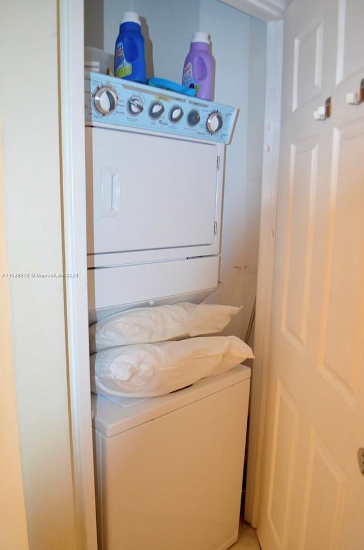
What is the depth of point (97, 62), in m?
1.210
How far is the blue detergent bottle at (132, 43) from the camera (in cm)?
131.5
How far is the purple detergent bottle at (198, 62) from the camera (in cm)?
150.9
